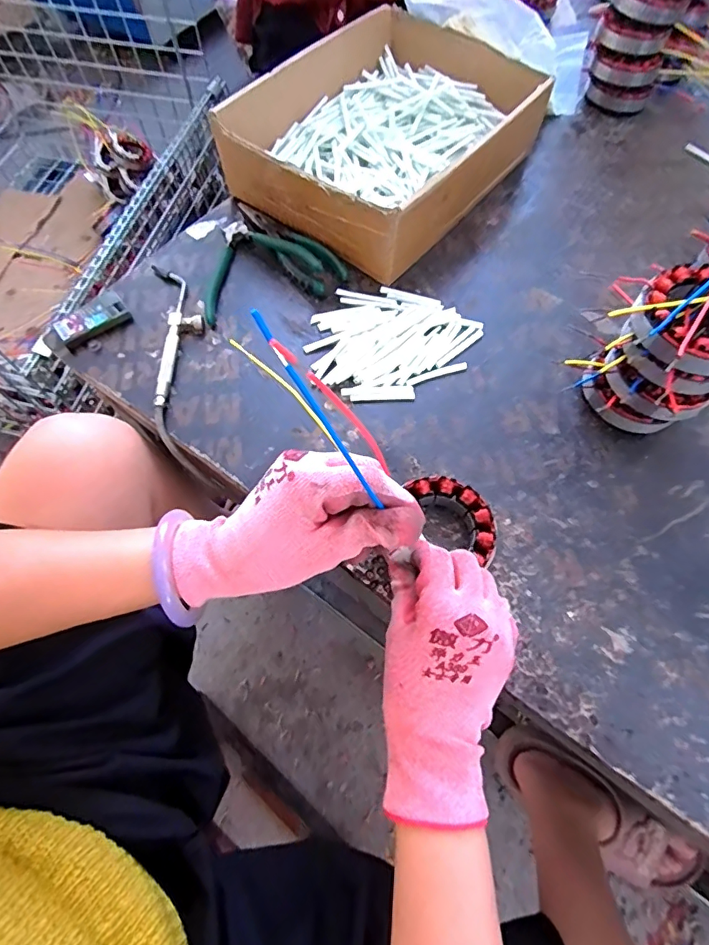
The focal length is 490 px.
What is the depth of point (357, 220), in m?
0.53
